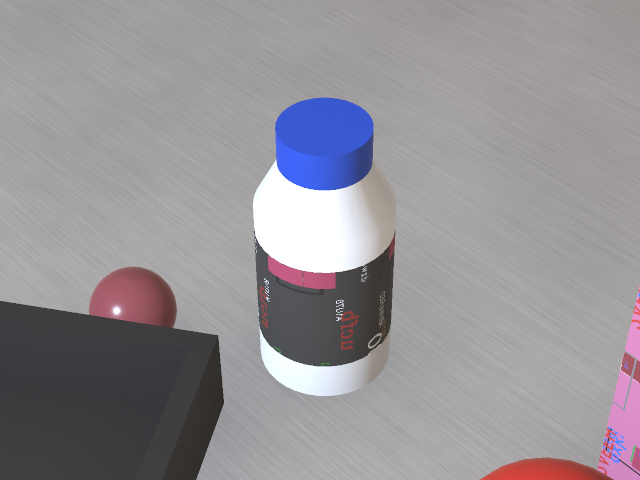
- From the camera, how far is the ball at pixel (134, 297)?
- about 421mm
- What is the depth value of the bottle at pixel (324, 251)?
- about 380mm
- How far does point (261, 172) lie from the point of view of this shot?
- about 517mm
- Next, the distance between point (636, 125) and the ball at pixel (134, 297).
- about 244mm
- Out of point (456, 432) and point (636, 125), which one is the farther away?
- point (636, 125)
- Is point (210, 249) nearer to the camera than point (72, 75), or the other way round?
- point (210, 249)
- Which sits further from the lens, point (409, 223) or point (286, 178)?
- point (409, 223)
